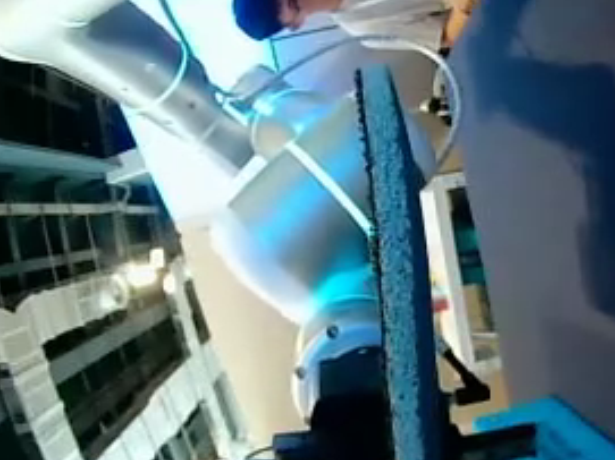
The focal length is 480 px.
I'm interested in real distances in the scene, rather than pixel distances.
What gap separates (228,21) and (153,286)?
216.24 inches

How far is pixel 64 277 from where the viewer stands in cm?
529.9

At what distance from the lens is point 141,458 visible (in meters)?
4.958

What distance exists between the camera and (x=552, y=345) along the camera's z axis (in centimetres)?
62.4

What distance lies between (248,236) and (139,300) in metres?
6.416

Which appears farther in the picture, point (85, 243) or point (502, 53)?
point (85, 243)

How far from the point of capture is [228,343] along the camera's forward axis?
2505 mm

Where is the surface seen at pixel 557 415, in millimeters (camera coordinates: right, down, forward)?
(349, 265, 579)

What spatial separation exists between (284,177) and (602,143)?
305 millimetres

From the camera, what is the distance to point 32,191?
4988mm

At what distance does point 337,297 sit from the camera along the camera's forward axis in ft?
1.157

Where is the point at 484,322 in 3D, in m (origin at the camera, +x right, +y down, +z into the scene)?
(0.748, 0.394, 1.914)

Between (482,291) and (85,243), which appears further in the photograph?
(85,243)

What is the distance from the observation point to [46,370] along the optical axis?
160.51 inches

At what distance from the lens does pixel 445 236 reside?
1.729m

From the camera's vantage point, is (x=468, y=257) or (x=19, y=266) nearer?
(x=468, y=257)

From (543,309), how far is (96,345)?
222.50 inches

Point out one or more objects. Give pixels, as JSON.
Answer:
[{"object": "insole", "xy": [402, 327]}]
